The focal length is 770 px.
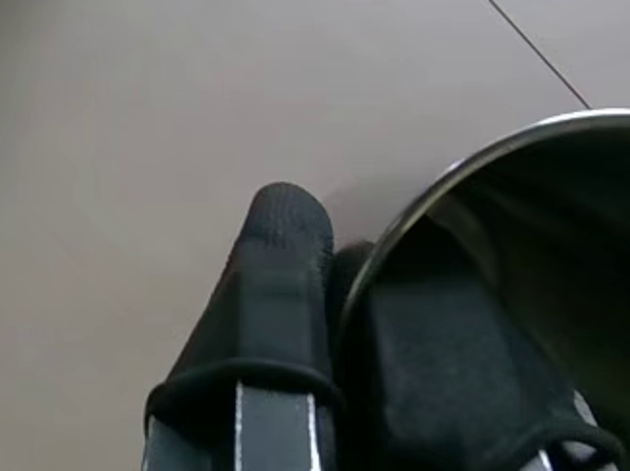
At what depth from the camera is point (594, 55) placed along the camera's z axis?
223 millimetres

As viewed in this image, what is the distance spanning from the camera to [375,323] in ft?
0.214

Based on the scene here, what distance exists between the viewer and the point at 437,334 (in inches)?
2.49

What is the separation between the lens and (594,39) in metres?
0.224
